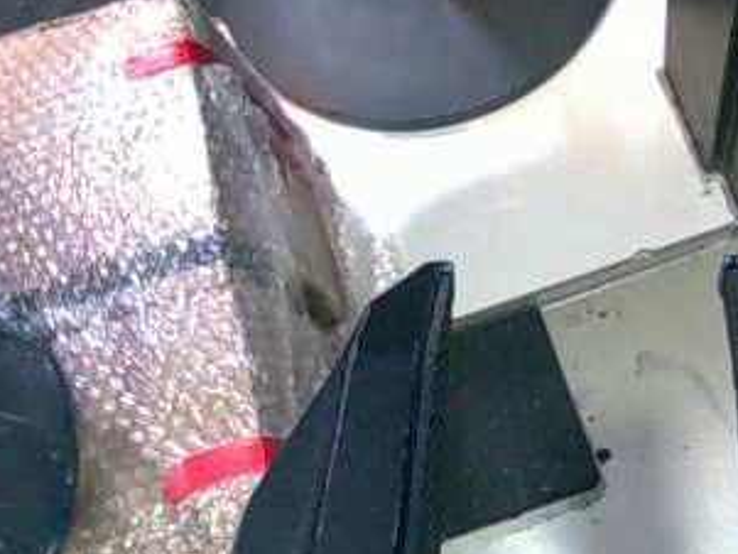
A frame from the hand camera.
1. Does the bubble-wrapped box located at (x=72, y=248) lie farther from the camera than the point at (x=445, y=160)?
No
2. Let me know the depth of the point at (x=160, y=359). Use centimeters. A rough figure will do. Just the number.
49
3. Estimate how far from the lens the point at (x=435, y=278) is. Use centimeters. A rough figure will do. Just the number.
11
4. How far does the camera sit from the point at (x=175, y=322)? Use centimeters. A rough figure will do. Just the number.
49
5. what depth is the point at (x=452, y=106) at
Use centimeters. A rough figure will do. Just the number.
74
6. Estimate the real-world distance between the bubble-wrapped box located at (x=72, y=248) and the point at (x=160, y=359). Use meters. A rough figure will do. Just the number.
0.08
